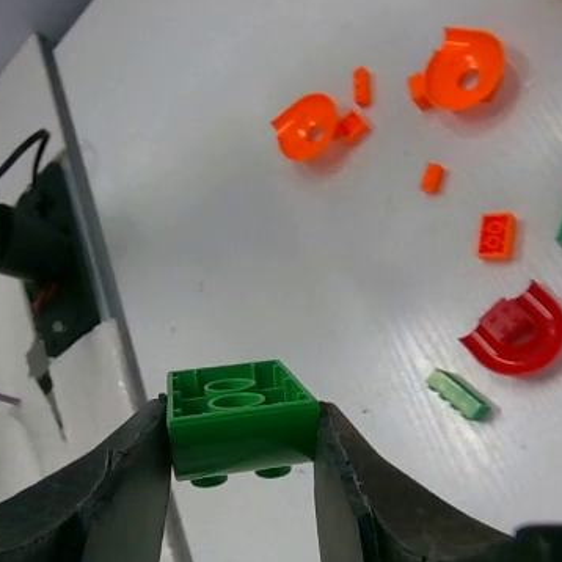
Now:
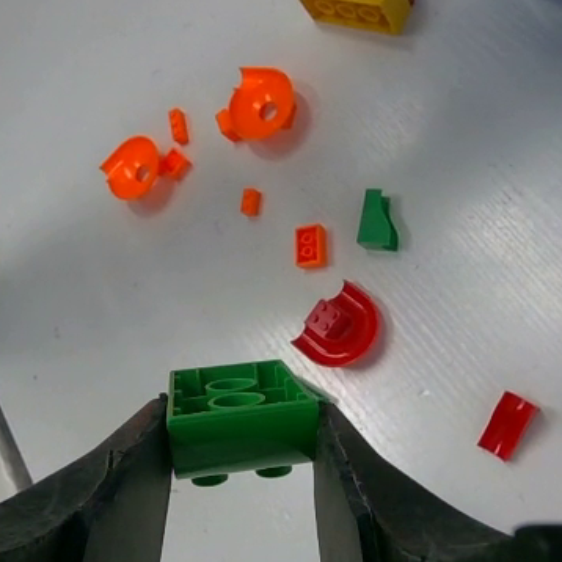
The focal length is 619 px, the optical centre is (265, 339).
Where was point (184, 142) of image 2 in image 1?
[366, 104]
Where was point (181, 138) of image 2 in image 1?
[363, 101]
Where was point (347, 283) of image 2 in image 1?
[535, 284]
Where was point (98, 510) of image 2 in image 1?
on the gripper
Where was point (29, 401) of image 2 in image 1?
[164, 351]
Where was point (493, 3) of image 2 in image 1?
out of view
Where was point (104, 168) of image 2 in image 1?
[275, 124]
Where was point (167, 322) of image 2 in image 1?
[319, 295]
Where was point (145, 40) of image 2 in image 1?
out of view
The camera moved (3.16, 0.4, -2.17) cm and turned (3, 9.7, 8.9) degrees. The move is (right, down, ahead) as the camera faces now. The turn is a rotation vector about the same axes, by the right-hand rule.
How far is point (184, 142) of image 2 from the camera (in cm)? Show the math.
In image 1: (366, 104)
Lens distortion: small
Corrected for the turn = (366, 104) rotated by (-3, -9.7, -8.9) degrees = (226, 138)
Disparity in x = 226 - 184 = 42 px
Pixels from centre = 226 - 265 = -39 px
Depth = (focal length * move right - pixels from centre * move ahead) / disparity = (619 * 3.16 - (-39) * (-2.17)) / 42 = (1956.04 - 84.63) / 42 = 1871.41 / 42 = 44.6 cm
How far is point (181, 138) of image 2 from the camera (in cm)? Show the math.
In image 1: (363, 101)
Lens distortion: small
Corrected for the turn = (363, 101) rotated by (-3, -9.7, -8.9) degrees = (223, 135)
Disparity in x = 223 - 181 = 42 px
Pixels from centre = 223 - 265 = -42 px
Depth = (focal length * move right - pixels from centre * move ahead) / disparity = (619 * 3.16 - (-42) * (-2.17)) / 42 = (1956.04 - 91.14) / 42 = 1864.9 / 42 = 44.4 cm
